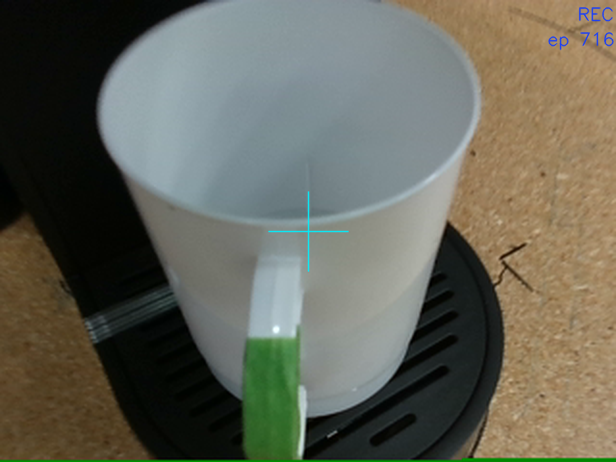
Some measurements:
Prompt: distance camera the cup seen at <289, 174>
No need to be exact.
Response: 0.18 meters

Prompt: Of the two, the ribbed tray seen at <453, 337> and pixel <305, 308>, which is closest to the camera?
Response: Pixel <305, 308>

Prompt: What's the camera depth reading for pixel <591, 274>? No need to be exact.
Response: 0.23 meters

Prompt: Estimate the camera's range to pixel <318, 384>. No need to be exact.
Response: 0.15 meters

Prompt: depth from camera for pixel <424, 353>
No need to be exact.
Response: 0.17 meters

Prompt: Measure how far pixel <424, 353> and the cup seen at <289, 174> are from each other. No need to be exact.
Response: 0.07 meters

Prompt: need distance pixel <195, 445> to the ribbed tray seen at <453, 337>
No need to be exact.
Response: 0.08 meters

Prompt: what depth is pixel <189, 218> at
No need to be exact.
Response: 0.10 meters

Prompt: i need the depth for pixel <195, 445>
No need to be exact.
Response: 0.15 meters

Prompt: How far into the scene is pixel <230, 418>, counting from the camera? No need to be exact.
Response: 0.16 meters

